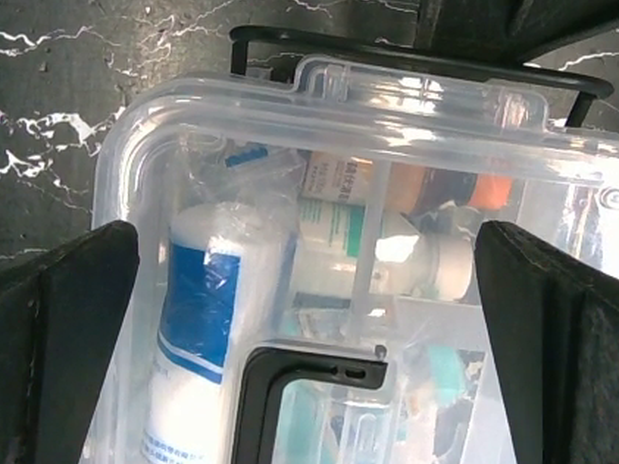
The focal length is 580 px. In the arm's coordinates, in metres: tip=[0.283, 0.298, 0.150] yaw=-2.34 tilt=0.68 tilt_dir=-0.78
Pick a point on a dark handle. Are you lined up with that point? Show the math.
Dark handle: pixel (256, 416)
Going straight down, the gripper lands at: (305, 224)
Error right in the picture ~ -0.014 m
Error up in the picture ~ -0.055 m
Picture right, in the arm's axes = (cos(yaw), sin(yaw)) = (cos(-2.34), sin(-2.34)) = (-0.696, -0.718)
Picture up, in the arm's axes = (-sin(yaw), cos(yaw)) = (0.718, -0.696)
Move = error right * picture right + error up * picture up = -0.014 * (-0.696, -0.718) + (-0.055) * (0.718, -0.696) = (-0.030, 0.048) m
Goal = tip + move = (0.283, 0.298) + (-0.030, 0.048) = (0.253, 0.346) m
Distance to move = sqrt((-0.030)**2 + 0.048**2) = 0.057 m
Lined up (within 0.02 m)? 0.057 >= 0.02, so no
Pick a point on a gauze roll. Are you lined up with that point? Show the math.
Gauze roll: pixel (196, 342)
Going straight down, the gripper lands at: (305, 224)
Error right in the picture ~ -0.030 m
Error up in the picture ~ -0.033 m
Picture right, in the arm's axes = (cos(yaw), sin(yaw)) = (cos(-2.34), sin(-2.34)) = (-0.696, -0.718)
Picture up, in the arm's axes = (-sin(yaw), cos(yaw)) = (0.718, -0.696)
Move = error right * picture right + error up * picture up = -0.030 * (-0.696, -0.718) + (-0.033) * (0.718, -0.696) = (-0.003, 0.045) m
Goal = tip + move = (0.283, 0.298) + (-0.003, 0.045) = (0.280, 0.343) m
Distance to move = sqrt((-0.003)**2 + 0.045**2) = 0.045 m
Lined up (within 0.02 m)? 0.045 >= 0.02, so no
